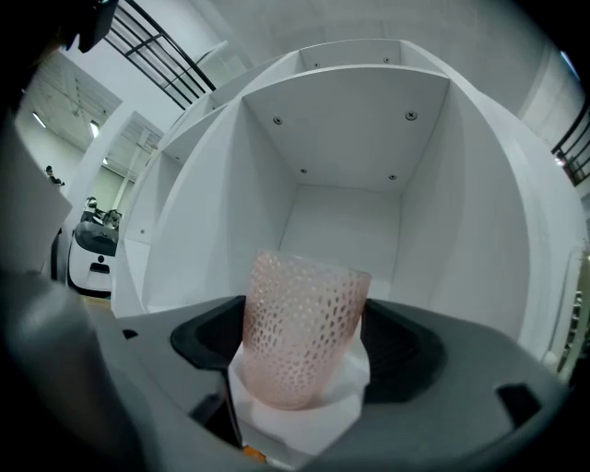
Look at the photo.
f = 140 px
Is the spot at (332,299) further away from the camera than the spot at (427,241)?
no
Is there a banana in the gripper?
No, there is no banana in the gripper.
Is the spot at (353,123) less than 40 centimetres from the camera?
yes
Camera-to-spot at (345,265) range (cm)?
27.1
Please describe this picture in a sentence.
A gripper holds a pale pink, patterned cup in front of a white shelf unit with open compartments.
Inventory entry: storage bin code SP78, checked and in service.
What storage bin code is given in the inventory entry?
The storage bin code is SP78.
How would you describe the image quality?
Slightly soft, with strong fisheye distortion
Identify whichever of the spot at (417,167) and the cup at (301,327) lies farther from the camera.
spot at (417,167)
